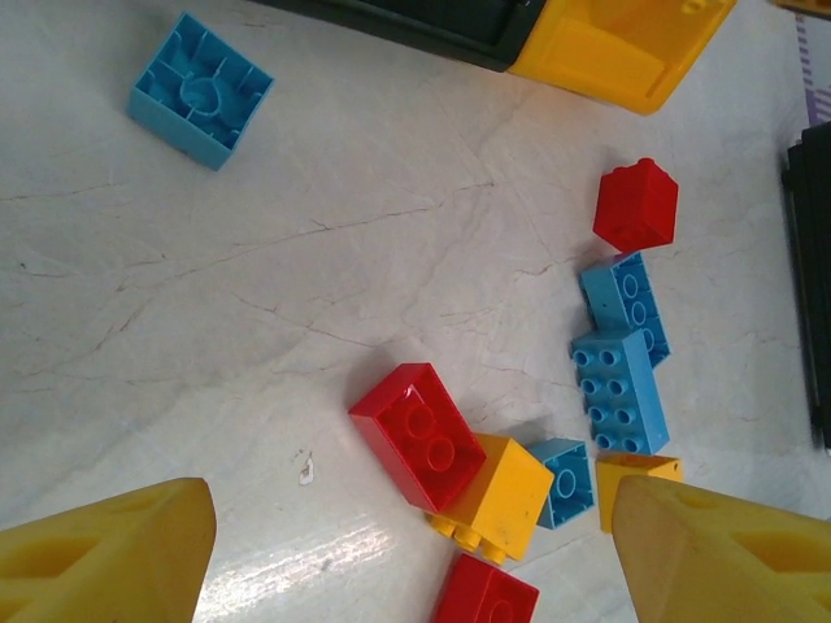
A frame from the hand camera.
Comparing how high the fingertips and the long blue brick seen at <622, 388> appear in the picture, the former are lower.
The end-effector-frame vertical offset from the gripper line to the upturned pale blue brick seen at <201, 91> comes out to 2.6 in up.
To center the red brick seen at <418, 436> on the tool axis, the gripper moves 0.1 in right and 2.1 in down.
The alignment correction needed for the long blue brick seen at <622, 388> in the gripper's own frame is 4.2 in right and 2.9 in down.
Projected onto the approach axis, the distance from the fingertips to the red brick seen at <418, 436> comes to 3.3 in.
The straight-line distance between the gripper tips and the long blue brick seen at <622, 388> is 7.6 in.
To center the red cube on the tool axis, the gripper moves 5.0 in right and 0.1 in up.
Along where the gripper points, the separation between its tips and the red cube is 8.2 in.
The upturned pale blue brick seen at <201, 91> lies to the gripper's left.
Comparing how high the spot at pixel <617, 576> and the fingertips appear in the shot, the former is lower.
